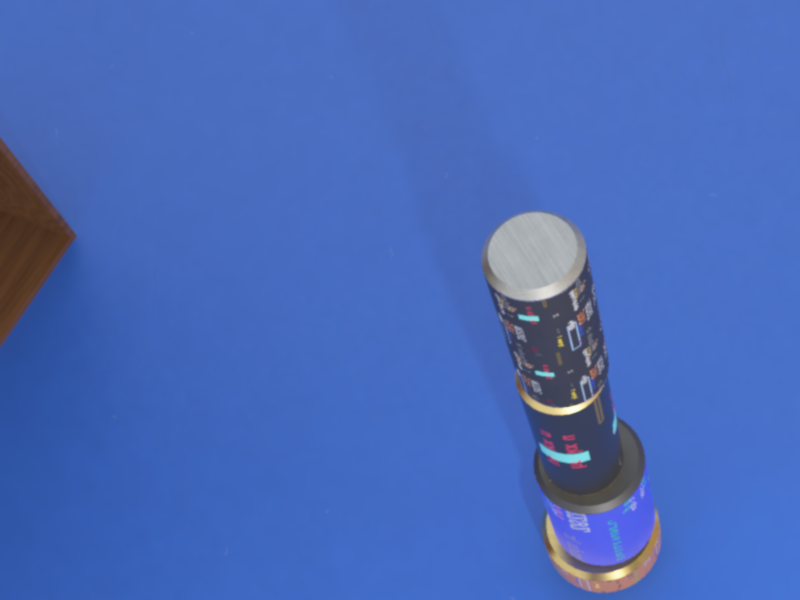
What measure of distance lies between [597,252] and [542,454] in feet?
1.084

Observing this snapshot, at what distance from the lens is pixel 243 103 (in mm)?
1342

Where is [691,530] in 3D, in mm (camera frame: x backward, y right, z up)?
(-1045, 215, -170)

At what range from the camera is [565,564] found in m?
1.018

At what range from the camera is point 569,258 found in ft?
2.296

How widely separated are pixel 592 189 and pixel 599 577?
356 mm

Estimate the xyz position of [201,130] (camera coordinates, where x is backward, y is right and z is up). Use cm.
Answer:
(-133.7, -18.8, 16.0)

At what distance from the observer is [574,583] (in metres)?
1.034

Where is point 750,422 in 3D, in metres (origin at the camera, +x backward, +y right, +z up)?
(-1.076, 0.267, -0.093)

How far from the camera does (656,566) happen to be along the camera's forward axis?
1.037m

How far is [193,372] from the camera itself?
1.207 meters

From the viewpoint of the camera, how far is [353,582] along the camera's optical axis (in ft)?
3.550

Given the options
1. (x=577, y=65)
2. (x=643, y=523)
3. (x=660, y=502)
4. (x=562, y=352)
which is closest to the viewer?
(x=562, y=352)

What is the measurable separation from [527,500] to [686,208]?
28.7 centimetres

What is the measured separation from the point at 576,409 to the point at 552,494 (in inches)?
5.31

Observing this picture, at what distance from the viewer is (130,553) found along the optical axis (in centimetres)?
113.5

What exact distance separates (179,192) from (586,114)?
1.241 ft

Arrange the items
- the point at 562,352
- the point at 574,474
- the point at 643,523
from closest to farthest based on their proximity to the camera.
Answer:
the point at 562,352, the point at 574,474, the point at 643,523

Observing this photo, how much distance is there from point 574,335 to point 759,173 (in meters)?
0.507

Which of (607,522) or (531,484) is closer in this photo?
(607,522)

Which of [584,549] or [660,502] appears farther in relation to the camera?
[660,502]

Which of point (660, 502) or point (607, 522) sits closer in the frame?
point (607, 522)

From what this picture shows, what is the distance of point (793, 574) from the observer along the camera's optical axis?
39.88 inches
